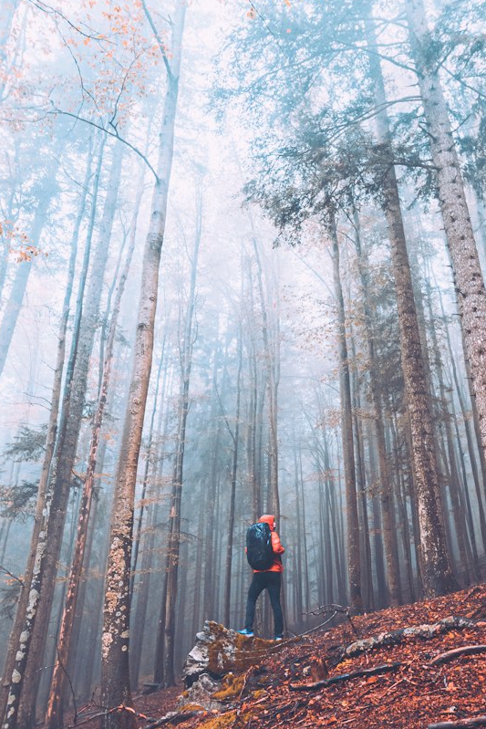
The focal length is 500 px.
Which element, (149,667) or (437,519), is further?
(149,667)

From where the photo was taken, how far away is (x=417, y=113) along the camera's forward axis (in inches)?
378

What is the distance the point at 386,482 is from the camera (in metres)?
12.6

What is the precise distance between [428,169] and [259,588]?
296 inches

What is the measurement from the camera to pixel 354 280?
1680cm

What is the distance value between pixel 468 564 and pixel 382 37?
1718 centimetres

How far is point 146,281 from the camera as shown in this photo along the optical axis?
883 centimetres

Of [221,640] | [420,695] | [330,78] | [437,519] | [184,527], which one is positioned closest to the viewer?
[420,695]

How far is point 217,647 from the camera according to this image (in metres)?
6.78

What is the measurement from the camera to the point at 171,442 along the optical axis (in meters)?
30.0

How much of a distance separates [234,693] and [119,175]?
44.4ft

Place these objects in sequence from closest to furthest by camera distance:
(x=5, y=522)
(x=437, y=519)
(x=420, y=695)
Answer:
(x=420, y=695) → (x=437, y=519) → (x=5, y=522)

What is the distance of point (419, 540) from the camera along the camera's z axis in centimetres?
871

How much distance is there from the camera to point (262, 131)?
12.0m

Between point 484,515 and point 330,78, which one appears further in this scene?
point 484,515

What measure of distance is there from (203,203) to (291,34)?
426 inches

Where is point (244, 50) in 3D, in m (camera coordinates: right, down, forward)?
(0.11, -7.15, 11.31)

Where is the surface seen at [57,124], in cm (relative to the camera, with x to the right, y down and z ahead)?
(-690, -921, 1973)

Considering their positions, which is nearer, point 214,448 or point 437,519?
point 437,519

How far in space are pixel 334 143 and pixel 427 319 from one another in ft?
22.8

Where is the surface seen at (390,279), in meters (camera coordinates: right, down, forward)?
(4.19, -2.40, 13.67)

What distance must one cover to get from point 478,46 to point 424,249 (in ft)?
34.6

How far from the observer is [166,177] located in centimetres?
955
